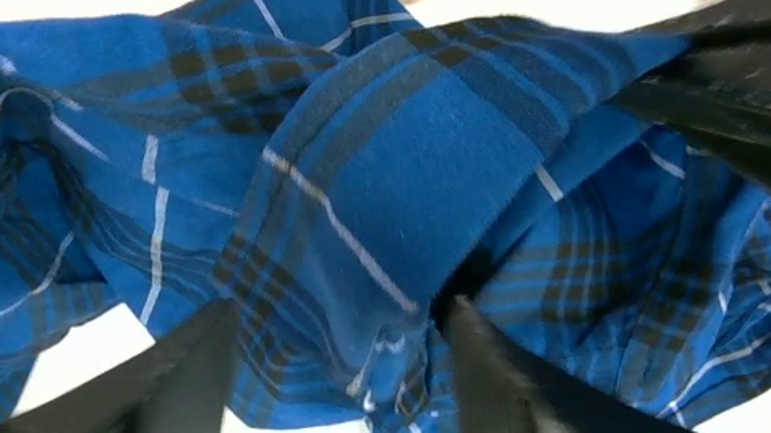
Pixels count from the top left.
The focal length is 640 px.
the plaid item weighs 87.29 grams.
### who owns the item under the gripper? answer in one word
unknown

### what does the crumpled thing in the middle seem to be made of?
it seems to be made of soft woven fabric, maybe cotton or flannel.

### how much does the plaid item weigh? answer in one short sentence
it weighs 87.29 grams.

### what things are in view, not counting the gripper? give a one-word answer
cloth

